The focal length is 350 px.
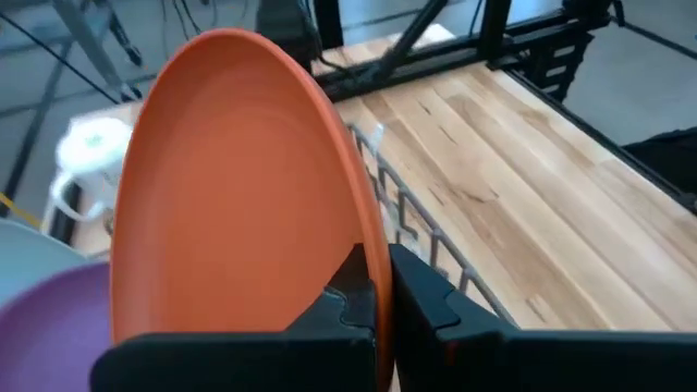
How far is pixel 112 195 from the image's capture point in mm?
470

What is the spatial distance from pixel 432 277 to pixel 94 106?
2.75m

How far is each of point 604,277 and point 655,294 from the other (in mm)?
45

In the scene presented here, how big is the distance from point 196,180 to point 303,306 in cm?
9.1

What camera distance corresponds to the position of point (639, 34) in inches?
88.23

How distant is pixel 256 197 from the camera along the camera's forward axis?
0.16 meters

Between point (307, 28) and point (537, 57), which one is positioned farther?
point (537, 57)

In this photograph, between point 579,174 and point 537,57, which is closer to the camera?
point 579,174

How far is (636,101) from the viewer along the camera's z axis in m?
1.82

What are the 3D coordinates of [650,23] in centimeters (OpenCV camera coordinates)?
(199.4, -117.3, 232.8)

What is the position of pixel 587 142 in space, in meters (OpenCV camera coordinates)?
(0.341, -0.083, 0.504)

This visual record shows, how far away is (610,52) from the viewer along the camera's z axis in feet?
7.05

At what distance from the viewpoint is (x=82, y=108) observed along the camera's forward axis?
2.20 metres

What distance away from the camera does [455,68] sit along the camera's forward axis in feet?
2.18

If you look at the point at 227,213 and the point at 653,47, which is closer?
the point at 227,213

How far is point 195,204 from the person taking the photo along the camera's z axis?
0.601 feet

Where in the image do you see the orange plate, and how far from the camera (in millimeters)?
(235, 186), 169 millimeters

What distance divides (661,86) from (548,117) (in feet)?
6.45
